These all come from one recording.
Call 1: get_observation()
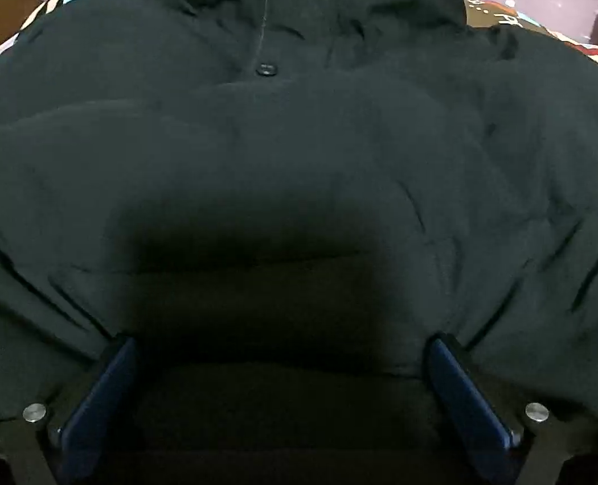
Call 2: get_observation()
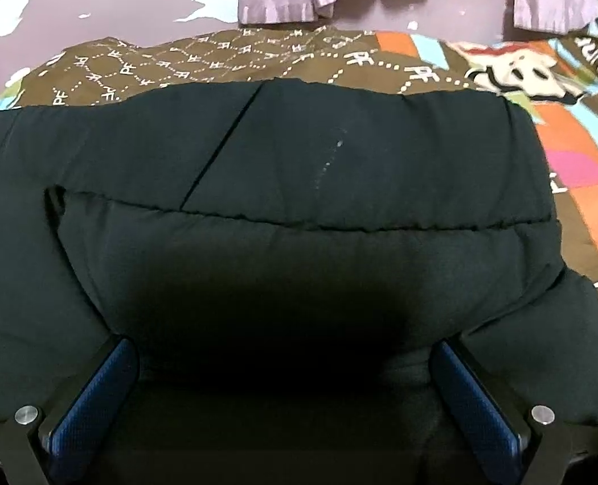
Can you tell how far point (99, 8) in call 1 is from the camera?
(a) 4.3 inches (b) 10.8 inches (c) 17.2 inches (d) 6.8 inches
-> d
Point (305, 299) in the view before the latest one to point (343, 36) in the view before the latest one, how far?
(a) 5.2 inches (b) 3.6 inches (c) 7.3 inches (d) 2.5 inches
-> c
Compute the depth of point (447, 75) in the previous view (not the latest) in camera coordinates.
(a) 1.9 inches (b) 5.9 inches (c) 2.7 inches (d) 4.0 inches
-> b
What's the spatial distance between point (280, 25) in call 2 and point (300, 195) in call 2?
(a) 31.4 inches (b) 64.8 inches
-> a
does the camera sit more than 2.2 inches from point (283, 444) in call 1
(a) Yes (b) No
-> a
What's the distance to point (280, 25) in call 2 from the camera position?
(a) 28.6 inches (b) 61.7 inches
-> a
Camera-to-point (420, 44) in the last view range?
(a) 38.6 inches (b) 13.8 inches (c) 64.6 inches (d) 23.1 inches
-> d
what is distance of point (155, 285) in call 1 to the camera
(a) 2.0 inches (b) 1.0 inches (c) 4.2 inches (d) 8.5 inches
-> c
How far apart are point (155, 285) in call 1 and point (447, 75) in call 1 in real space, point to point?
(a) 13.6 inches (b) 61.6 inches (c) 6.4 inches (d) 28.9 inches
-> c
